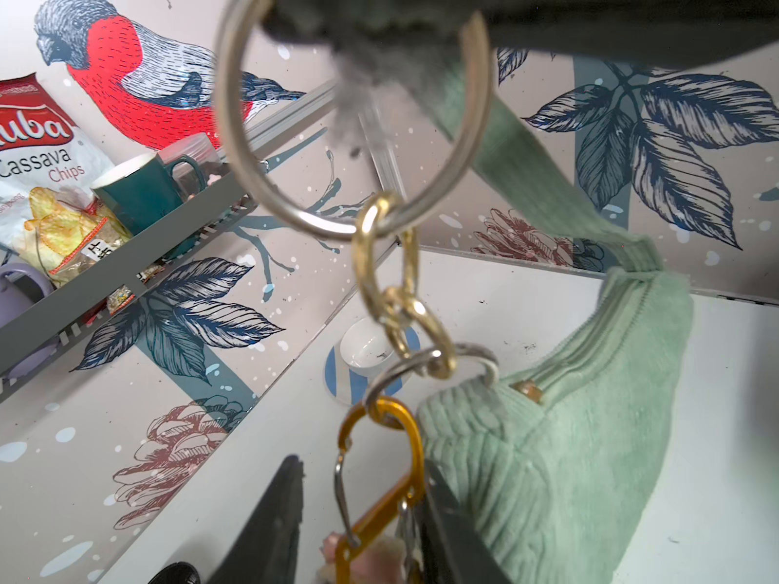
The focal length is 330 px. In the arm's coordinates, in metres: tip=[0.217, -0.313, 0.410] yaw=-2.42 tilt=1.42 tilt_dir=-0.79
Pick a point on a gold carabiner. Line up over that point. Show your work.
Gold carabiner: pixel (407, 491)
Going straight down, the gripper lands at: (376, 492)
Gap right in the picture: about 0.012 m
Gap up in the picture: about -0.006 m
Picture right, in the arm's axes = (cos(yaw), sin(yaw)) = (cos(-2.42), sin(-2.42)) = (-0.751, -0.661)
Picture up, in the arm's axes = (-sin(yaw), cos(yaw)) = (0.661, -0.751)
Move = gap right * picture right + gap up * picture up = 0.012 * (-0.751, -0.661) + (-0.006) * (0.661, -0.751) = (-0.013, -0.003) m
Goal = tip + move = (0.217, -0.313) + (-0.013, -0.003) = (0.204, -0.316) m
Length of the move = sqrt((-0.013)^2 + (-0.003)^2) = 0.013 m
Lined up before the move (within 0.02 m)? 0.013 < 0.02, so yes
